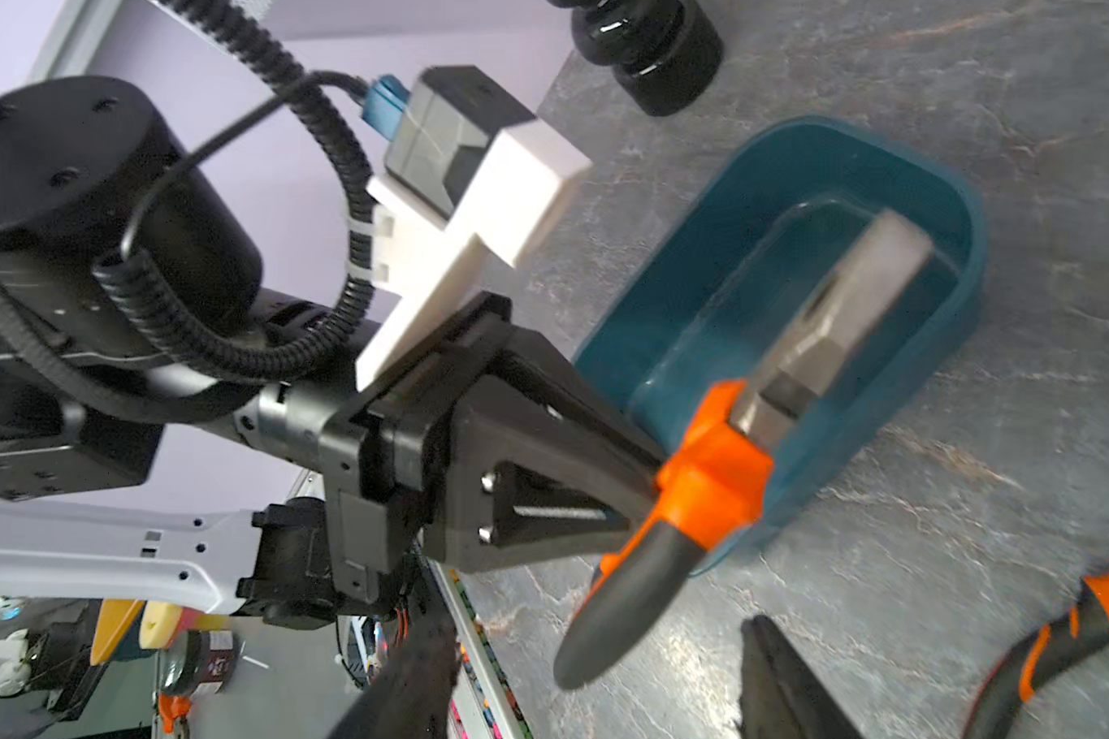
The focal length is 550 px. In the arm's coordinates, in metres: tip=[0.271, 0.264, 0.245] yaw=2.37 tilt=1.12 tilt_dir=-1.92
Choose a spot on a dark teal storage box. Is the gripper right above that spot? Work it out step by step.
Dark teal storage box: at (808, 180)
Where the gripper would land: (921, 664)
Error right in the image ≈ 0.006 m (measured parallel to the ground, though from here the point appears left of the landing spot)
Error up in the image ≈ 0.257 m
Image right, in the arm's axes = (cos(yaw), sin(yaw)) = (cos(2.37), sin(2.37)) = (-0.717, 0.697)
Image up, in the arm's axes = (-sin(yaw), cos(yaw)) = (-0.697, -0.717)
Move = error right * image right + error up * image up = 0.006 * (-0.717, 0.697) + 0.257 * (-0.697, -0.717) = (-0.183, -0.180) m
Target = tip + move = (0.271, 0.264) + (-0.183, -0.180) = (0.088, 0.084) m
Length of the move = sqrt((-0.183)^2 + (-0.180)^2) = 0.257 m
Lined up (within 0.02 m)? 0.257 >= 0.02, so no
